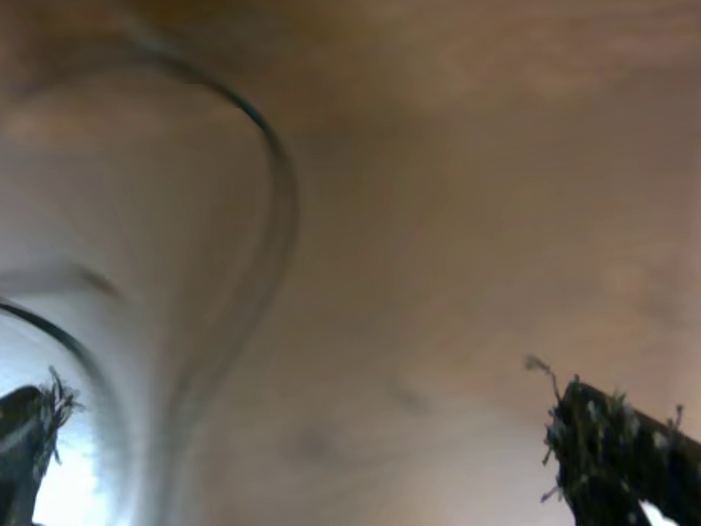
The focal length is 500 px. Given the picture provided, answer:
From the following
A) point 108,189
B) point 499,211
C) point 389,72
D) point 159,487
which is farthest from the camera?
point 499,211

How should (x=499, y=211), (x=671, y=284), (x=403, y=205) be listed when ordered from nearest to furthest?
(x=403, y=205) → (x=499, y=211) → (x=671, y=284)

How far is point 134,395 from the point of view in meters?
0.242

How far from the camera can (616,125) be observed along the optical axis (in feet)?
1.416

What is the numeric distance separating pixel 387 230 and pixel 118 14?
189 millimetres

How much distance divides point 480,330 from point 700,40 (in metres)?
0.348

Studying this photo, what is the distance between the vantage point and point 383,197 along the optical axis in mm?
309

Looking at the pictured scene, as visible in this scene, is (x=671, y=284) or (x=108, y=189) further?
(x=671, y=284)

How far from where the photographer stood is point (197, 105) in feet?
0.775

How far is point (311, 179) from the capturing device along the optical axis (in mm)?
279

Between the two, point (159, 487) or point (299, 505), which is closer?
point (159, 487)

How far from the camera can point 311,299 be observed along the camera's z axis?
0.961 feet

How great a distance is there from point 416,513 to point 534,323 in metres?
0.173

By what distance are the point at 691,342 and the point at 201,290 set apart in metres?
0.549

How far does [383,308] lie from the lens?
32.5 centimetres

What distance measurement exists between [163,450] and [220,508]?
0.055 m

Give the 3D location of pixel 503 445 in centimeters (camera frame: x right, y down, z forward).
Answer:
(12.4, 15.0, 42.1)

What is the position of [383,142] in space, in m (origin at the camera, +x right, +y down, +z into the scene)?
(0.019, -0.073, 0.303)

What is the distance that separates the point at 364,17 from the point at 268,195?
0.117 metres

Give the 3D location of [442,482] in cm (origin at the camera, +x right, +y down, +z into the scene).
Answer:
(6.9, 16.7, 38.7)

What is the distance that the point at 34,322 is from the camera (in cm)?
21.1

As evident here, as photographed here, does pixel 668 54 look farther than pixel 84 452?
Yes

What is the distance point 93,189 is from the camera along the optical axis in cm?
21.6
